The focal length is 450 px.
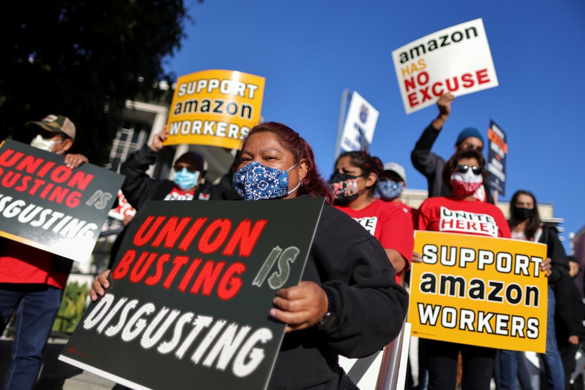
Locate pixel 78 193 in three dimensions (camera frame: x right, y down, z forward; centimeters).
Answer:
(-147, -1, 310)

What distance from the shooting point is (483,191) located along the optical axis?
3.64 m

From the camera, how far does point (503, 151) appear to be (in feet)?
24.6

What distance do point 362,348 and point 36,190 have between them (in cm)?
265

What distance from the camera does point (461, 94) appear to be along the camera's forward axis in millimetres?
4704

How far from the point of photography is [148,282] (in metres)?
1.49

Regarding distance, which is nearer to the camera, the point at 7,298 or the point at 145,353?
the point at 145,353

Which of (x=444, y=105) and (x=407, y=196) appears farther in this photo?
(x=407, y=196)

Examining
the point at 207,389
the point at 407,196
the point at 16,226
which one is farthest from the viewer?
the point at 407,196

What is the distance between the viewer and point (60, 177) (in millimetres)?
3130

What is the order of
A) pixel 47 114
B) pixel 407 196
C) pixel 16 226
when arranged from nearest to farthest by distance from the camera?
pixel 16 226, pixel 47 114, pixel 407 196

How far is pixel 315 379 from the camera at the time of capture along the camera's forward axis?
1.34m

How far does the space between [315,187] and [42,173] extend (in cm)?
228

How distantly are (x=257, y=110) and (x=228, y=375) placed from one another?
4.27 metres

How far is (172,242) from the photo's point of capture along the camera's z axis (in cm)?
158

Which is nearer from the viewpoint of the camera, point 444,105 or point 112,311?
point 112,311

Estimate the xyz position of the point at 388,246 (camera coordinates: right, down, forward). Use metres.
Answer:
(0.59, 0.31, 2.79)

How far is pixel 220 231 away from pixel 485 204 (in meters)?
2.71

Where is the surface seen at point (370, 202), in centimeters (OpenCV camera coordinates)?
(54, 5, 316)

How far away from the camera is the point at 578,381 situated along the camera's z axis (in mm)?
7400

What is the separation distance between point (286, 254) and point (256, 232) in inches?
6.8

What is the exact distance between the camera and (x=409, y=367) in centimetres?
445

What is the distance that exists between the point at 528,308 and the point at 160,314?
2.70 m
